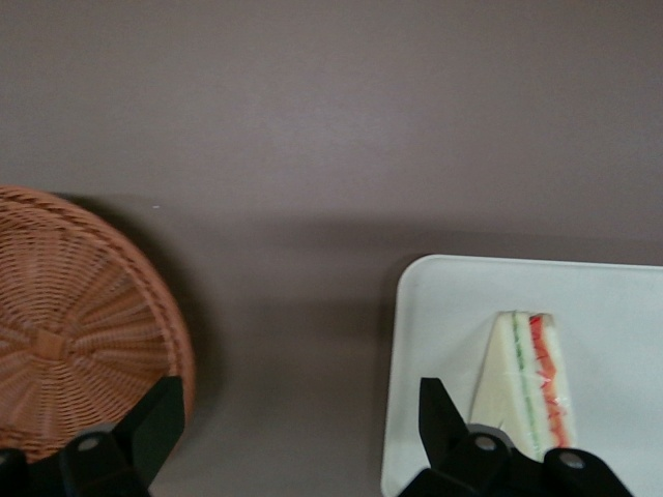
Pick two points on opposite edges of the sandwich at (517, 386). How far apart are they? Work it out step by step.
Real span ≈ 8.4 cm
Opposite edges: (473, 395), (567, 377)
Span in the image = √((567 - 473)² + (395 - 377)²) = 96 px
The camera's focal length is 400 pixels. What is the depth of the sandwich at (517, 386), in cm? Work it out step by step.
Distance = focal length · real span / span in the image = 400 · 8.4 / 96 = 35.0 cm
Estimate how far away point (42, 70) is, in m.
0.339
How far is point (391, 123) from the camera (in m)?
0.340
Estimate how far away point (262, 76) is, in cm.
33.5
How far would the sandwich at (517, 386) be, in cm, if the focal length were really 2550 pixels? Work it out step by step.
Distance = focal length · real span / span in the image = 2550 · 8.4 / 96 = 223.1 cm
